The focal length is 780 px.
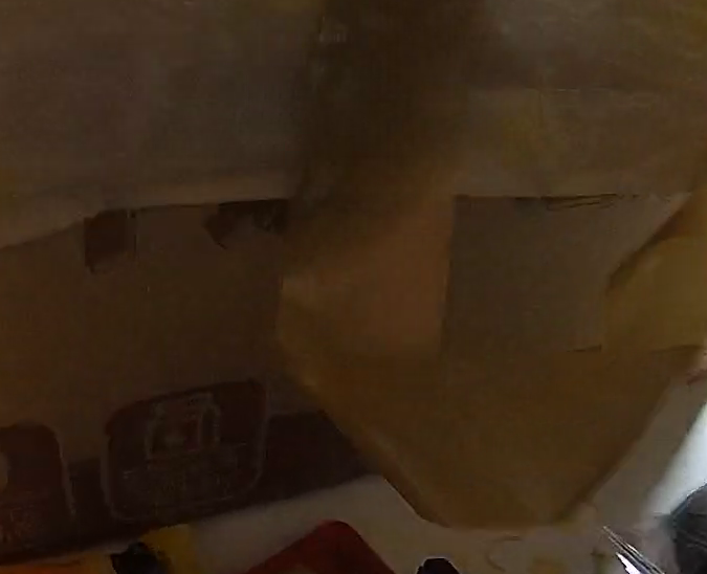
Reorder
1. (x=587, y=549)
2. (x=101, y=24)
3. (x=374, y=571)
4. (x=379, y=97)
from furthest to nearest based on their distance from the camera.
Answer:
(x=587, y=549)
(x=374, y=571)
(x=379, y=97)
(x=101, y=24)

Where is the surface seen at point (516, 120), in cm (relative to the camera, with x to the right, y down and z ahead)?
(2.9, -2.9, 13.4)

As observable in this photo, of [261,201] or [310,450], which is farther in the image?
[310,450]

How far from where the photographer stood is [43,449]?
0.147 m

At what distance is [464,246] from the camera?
139mm

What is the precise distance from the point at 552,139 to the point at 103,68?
0.080m

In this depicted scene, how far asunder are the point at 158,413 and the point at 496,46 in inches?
3.75

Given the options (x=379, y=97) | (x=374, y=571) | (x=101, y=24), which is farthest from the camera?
(x=374, y=571)

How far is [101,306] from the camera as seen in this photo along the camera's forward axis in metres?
0.130

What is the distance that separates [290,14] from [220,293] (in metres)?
0.053

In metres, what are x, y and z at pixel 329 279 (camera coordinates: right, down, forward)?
(-0.004, -0.001, 0.135)

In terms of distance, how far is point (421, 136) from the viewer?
5.04 inches

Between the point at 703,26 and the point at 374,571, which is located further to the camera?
the point at 374,571

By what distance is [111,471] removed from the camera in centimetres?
15.9

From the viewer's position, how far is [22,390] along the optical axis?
13.4 cm

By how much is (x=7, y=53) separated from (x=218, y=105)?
0.106 feet

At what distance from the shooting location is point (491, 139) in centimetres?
13.3

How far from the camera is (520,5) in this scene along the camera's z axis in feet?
0.401

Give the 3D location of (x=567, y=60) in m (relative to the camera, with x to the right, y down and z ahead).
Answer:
(0.038, -0.041, 0.132)

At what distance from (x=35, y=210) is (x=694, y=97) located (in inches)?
5.06

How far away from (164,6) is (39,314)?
0.057 meters

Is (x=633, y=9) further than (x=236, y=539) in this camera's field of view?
No

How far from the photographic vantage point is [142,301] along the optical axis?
133mm
